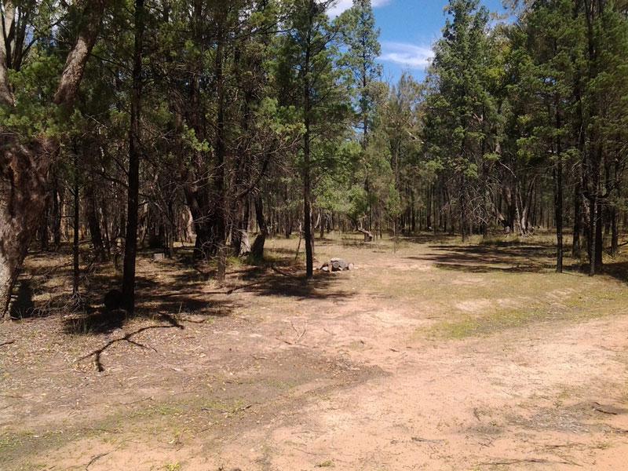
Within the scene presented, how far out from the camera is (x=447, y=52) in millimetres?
30359

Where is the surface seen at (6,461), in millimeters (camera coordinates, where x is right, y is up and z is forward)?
(-2949, -2165, 4160)

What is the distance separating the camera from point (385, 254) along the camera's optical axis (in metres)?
25.6

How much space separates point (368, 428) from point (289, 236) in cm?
3871

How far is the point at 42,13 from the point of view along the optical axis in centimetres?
880

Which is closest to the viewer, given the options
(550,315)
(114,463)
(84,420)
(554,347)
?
(114,463)

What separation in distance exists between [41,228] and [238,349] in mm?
21741

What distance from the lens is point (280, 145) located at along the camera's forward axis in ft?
44.7

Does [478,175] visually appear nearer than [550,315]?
No

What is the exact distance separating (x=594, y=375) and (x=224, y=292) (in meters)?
9.78

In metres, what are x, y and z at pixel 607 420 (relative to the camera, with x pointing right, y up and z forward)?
(3.30, -2.08, 4.88)

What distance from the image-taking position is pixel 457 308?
38.1 feet

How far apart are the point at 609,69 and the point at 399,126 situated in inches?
898

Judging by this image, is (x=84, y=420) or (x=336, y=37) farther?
(x=336, y=37)

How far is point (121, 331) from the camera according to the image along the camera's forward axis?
27.7 ft

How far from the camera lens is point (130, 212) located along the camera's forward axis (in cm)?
902

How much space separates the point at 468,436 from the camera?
458 centimetres

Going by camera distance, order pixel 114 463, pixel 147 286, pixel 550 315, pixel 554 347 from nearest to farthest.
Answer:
1. pixel 114 463
2. pixel 554 347
3. pixel 550 315
4. pixel 147 286

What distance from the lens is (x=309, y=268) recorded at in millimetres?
16719

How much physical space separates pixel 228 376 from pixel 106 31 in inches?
284

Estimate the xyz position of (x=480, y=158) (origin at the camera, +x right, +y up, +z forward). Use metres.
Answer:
(12.70, 5.82, 33.00)

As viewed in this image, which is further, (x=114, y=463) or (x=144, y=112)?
(x=144, y=112)

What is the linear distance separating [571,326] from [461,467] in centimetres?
736
